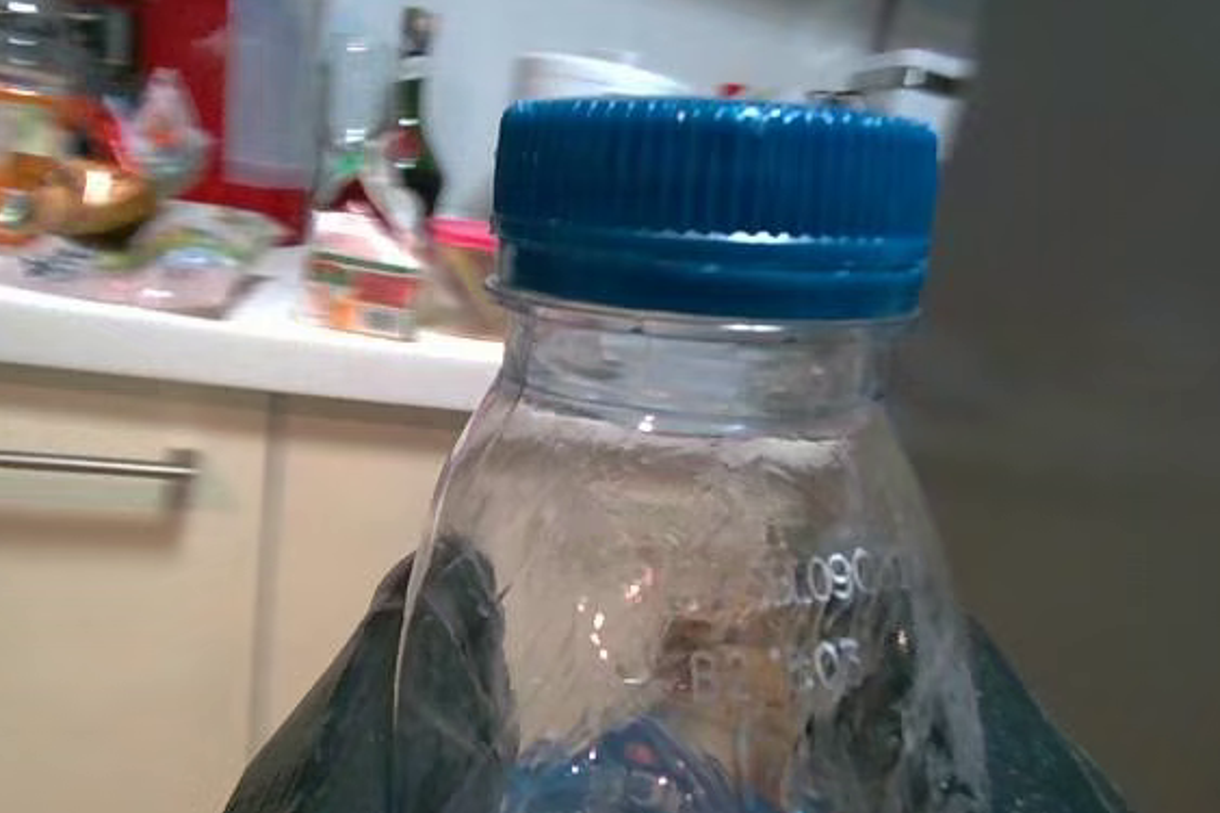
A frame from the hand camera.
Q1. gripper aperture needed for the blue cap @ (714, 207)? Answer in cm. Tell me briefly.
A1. I'd put it at 1.5 centimetres.

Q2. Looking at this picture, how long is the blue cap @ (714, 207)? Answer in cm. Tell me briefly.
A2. I'd put the blue cap @ (714, 207) at 3.3 centimetres.

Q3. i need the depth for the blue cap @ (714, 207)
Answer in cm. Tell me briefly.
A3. About 6.1 centimetres from the camera.

